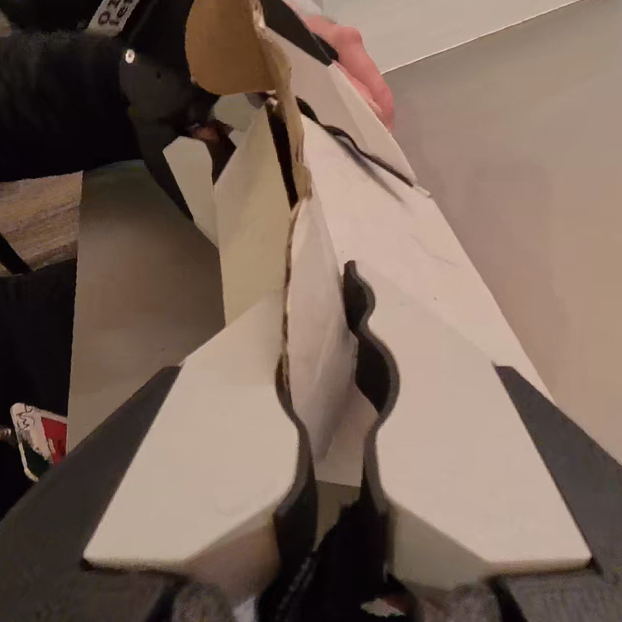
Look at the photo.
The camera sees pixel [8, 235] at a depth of one hundred ninety-six centimetres.
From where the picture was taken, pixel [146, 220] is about forty centimetres away.
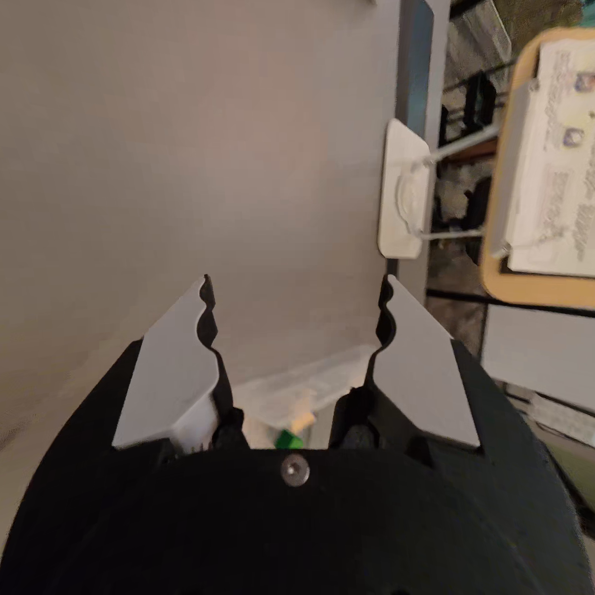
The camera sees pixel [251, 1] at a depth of twenty-four centimetres.
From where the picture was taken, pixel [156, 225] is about twenty-two centimetres away.
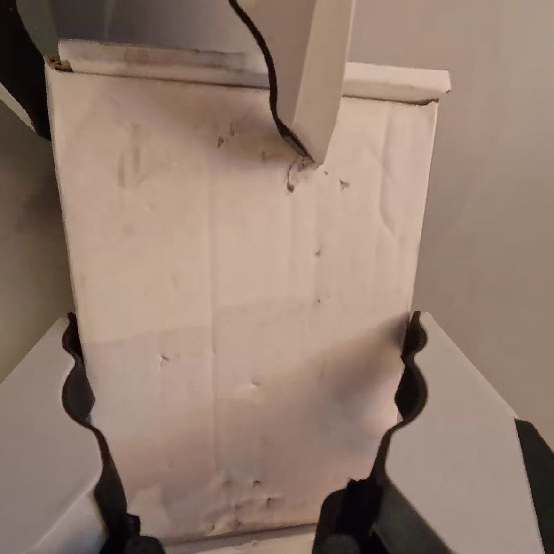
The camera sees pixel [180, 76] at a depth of ten centimetres.
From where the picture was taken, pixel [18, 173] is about fourteen centimetres away.
